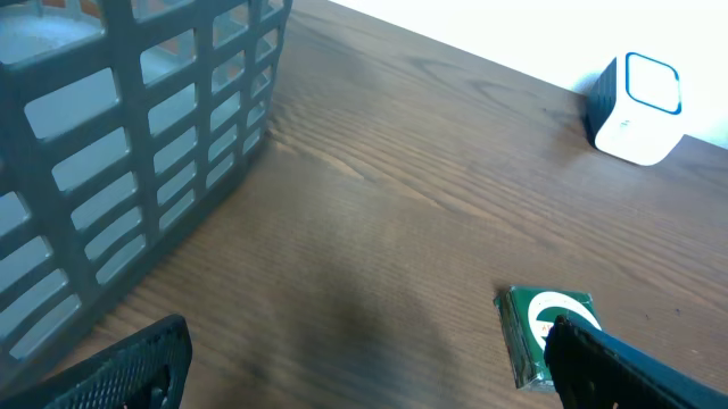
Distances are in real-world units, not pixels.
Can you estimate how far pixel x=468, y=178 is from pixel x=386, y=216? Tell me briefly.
Roughly 4.2 in.
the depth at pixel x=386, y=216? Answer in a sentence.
The depth is 11.8 in.
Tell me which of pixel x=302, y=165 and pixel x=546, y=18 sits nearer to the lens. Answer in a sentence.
That would be pixel x=302, y=165.
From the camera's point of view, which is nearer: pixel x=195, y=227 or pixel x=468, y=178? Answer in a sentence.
Pixel x=195, y=227 is closer.
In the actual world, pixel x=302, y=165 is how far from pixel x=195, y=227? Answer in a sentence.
I get 4.0 in.
